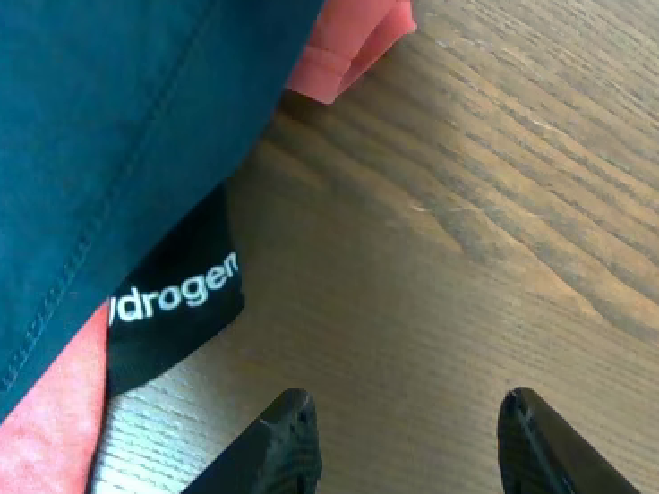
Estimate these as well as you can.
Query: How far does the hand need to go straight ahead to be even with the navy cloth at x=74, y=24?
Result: Around 88 millimetres to go.
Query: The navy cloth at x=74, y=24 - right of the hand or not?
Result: No
